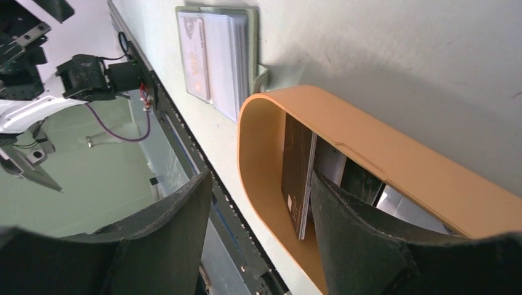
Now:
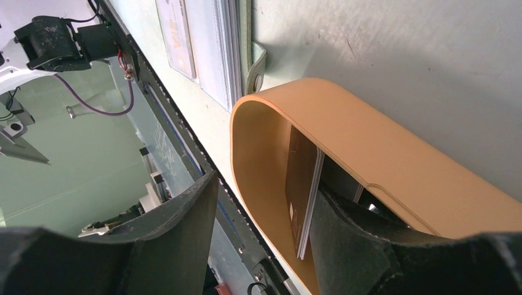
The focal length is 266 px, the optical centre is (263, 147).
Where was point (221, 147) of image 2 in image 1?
[229, 163]
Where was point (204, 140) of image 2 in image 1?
[213, 159]
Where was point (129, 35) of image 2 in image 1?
[152, 70]
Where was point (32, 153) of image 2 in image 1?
[48, 181]
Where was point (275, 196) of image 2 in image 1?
[274, 192]
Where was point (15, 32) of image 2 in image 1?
[57, 67]
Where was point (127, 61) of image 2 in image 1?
[148, 93]
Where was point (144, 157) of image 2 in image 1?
[154, 187]
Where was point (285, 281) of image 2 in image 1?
[285, 293]
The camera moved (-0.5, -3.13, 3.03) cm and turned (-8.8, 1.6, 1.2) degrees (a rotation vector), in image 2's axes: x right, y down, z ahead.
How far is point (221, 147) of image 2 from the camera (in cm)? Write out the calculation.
Match in image 1: (229, 163)
Lens distortion: small
Without the rotation = (229, 163) rotated by (8.8, -1.6, -1.2) degrees = (221, 123)
Disparity in y = 123 - 147 = -24 px
Pixels from centre = 123 - 147 = -24 px
Depth = (focal length × move down - pixels from centre × move ahead) / disparity = (266 × (-3.13) - (-24) × 3.03) / (-24) = (-832.58 - (-72.72)) / (-24) = -759.86 / (-24) = 31.7 cm
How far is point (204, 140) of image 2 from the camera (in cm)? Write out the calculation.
Match in image 1: (213, 159)
Lens distortion: small
Without the rotation = (213, 159) rotated by (8.8, -1.6, -1.2) degrees = (205, 119)
Disparity in y = 119 - 140 = -21 px
Pixels from centre = 119 - 147 = -28 px
Depth = (focal length × move down - pixels from centre × move ahead) / disparity = (266 × (-3.13) - (-28) × 3.03) / (-21) = (-832.58 - (-84.84)) / (-21) = -747.74 / (-21) = 35.6 cm
